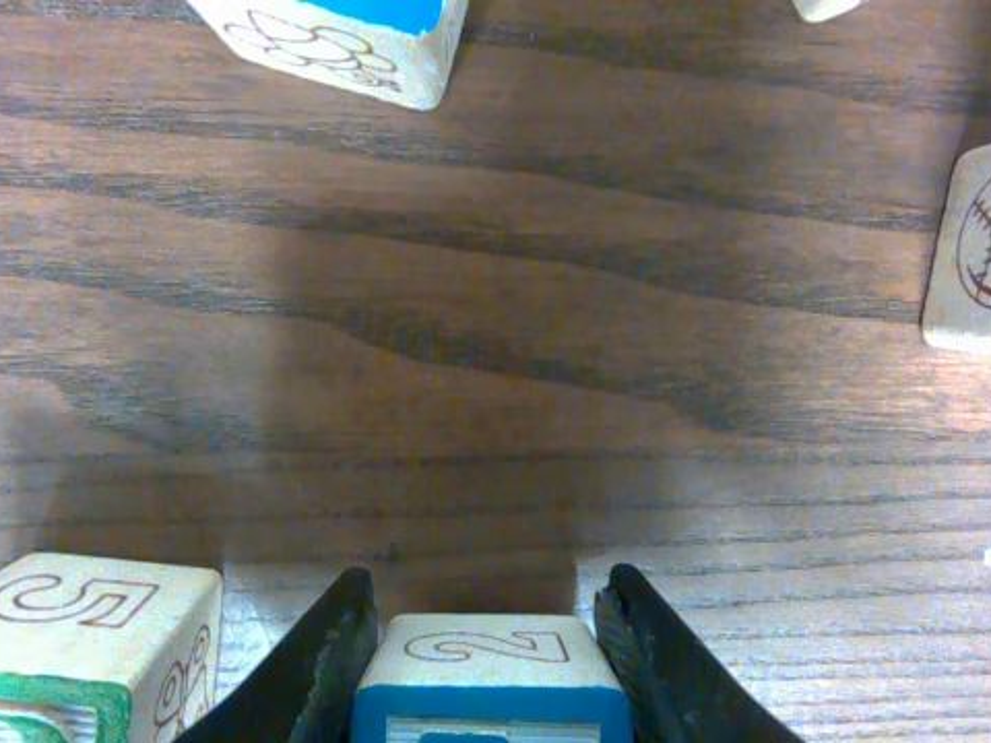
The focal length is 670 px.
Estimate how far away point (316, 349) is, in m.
0.100
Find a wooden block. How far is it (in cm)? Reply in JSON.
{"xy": [502, 677], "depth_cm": 7.3}
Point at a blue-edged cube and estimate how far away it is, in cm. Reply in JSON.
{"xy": [374, 48], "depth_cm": 7.5}
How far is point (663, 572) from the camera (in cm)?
10.7
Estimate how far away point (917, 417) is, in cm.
10.6
